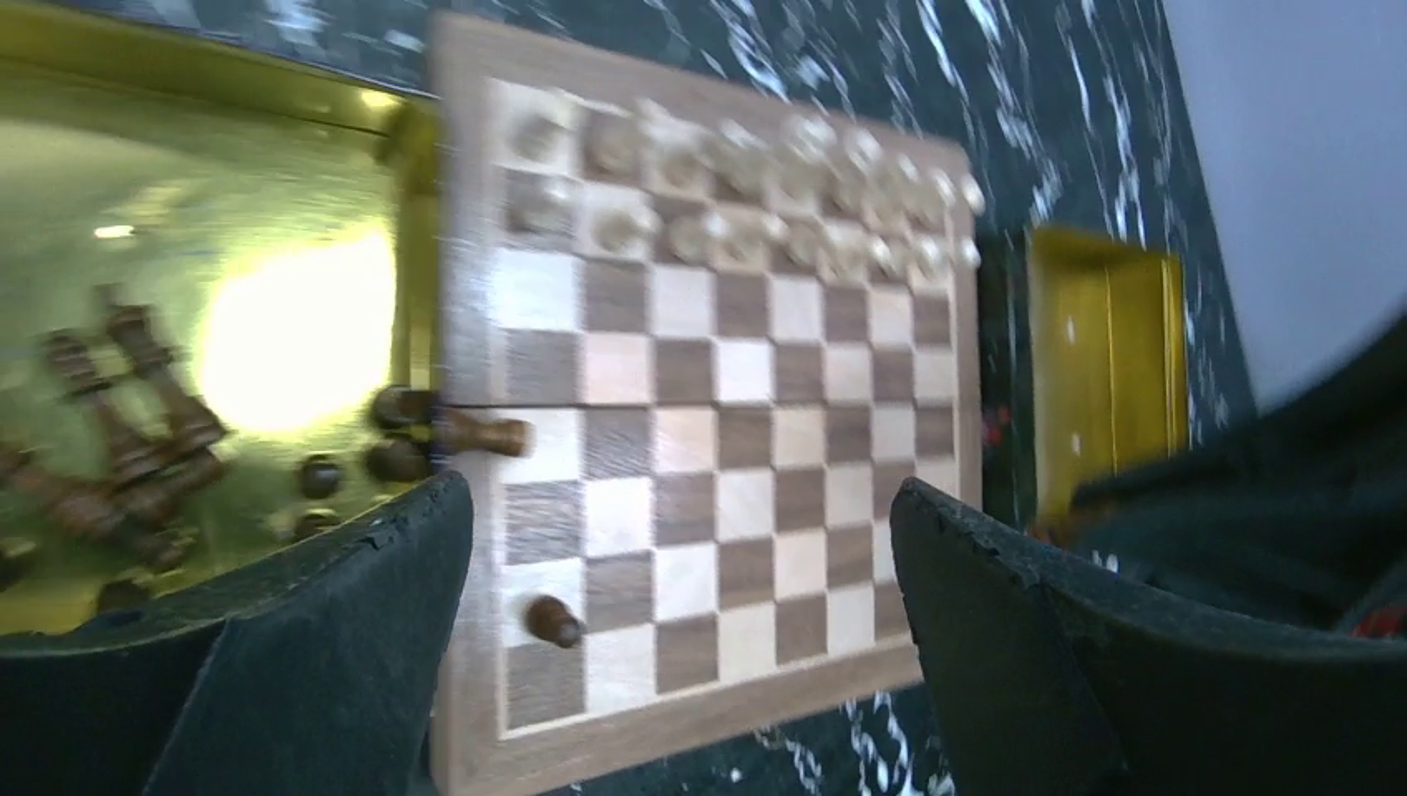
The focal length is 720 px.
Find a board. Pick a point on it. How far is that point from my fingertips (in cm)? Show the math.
Where the fingertips would meet: at (679, 490), depth ≈ 14.9 cm
Board: at (710, 252), depth ≈ 30.8 cm
Forward = object depth − fingertip depth = 30.8 − 14.9 = 15.9 cm
Right of the fingertips ≈ 1.1 cm
Down from the fingertips ≈ -8.3 cm
Total distance = √(forward² + right² + down²) = √(15.9² + 1.1² + (-8.3)²) = 18.0 cm
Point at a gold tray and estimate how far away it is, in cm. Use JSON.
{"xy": [221, 169], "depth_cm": 23.4}
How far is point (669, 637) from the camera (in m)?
0.29
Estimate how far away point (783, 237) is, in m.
0.33
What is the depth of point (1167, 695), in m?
0.06
